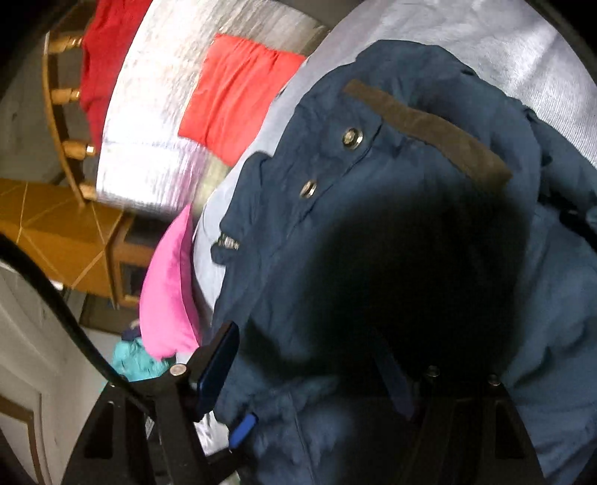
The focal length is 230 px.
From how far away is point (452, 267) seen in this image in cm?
8.1

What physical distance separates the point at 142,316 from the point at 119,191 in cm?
56.8

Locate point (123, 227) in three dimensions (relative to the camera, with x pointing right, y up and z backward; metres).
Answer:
(-0.767, 0.154, -0.765)

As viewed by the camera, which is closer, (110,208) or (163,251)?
(163,251)

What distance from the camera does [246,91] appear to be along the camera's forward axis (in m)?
0.466

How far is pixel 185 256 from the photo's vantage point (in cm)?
52.1

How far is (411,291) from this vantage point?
0.096 m

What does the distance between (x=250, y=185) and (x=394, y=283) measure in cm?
21.0

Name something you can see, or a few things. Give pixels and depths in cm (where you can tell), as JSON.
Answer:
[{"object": "silver padded headboard", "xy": [149, 130], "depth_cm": 59.0}, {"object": "jacket", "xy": [373, 186]}, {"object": "wooden cabinet", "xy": [56, 231]}, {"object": "teal garment", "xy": [134, 358], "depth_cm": 70.7}]

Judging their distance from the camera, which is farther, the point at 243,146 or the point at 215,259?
the point at 243,146

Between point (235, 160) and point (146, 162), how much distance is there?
1.433ft

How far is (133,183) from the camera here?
0.711 meters

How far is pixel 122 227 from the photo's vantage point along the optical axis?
2.499 ft

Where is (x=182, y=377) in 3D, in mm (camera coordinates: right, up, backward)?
(-44, -43, -70)

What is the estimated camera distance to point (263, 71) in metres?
0.427

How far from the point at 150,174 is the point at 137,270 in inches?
16.04

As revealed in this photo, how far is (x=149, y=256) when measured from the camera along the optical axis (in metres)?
0.793

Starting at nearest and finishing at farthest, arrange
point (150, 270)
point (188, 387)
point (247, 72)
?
point (188, 387), point (247, 72), point (150, 270)
